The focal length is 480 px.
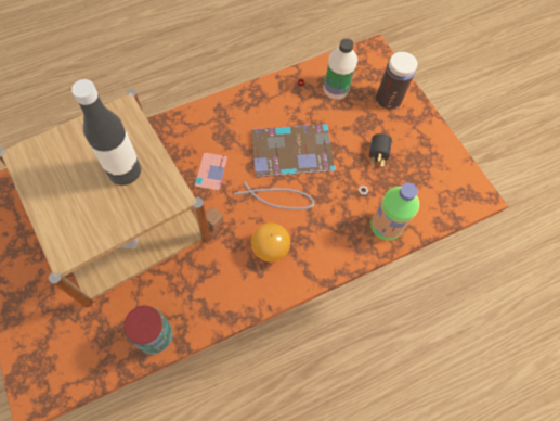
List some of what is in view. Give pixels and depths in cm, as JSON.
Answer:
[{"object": "bottle", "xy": [395, 212], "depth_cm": 89.8}, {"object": "plug", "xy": [380, 148], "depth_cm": 104.7}, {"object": "book", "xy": [291, 150], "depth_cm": 107.2}]

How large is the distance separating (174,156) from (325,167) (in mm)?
337

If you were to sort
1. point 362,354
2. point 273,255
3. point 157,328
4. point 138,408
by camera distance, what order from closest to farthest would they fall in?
point 157,328, point 273,255, point 138,408, point 362,354

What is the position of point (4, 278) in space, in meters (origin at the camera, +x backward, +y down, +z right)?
(-0.930, 0.135, -0.547)

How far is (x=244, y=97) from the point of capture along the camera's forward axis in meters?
1.14

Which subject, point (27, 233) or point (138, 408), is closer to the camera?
point (27, 233)

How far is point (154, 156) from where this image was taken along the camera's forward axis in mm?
865

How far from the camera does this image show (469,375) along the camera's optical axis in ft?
5.17

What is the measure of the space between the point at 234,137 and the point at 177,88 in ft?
3.36

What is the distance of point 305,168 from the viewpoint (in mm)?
1054

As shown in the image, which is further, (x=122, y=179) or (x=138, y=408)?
(x=138, y=408)

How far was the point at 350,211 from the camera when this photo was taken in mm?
1028

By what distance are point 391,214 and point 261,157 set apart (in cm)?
31.9

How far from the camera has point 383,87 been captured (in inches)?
42.86

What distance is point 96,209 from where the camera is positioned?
0.82m

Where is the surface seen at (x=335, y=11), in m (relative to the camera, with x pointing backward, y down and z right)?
(-2.217, -0.920, 0.255)

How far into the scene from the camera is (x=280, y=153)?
1.07 meters

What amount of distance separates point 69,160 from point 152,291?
0.29m
